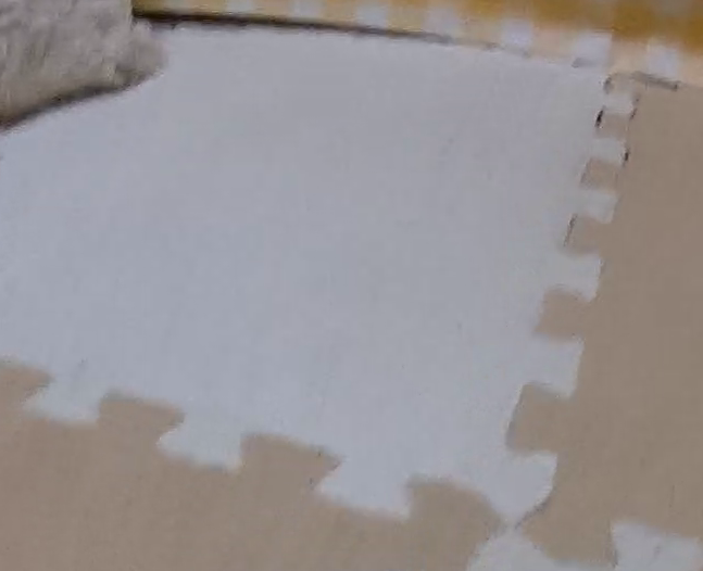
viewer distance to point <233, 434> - 22.0 centimetres.
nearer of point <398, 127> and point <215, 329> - Point <215, 329>.
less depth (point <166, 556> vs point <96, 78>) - Point <166, 556>.
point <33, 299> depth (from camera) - 27.1 centimetres.
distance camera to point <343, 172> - 32.7 centimetres.
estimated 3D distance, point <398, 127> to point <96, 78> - 15.9 centimetres.
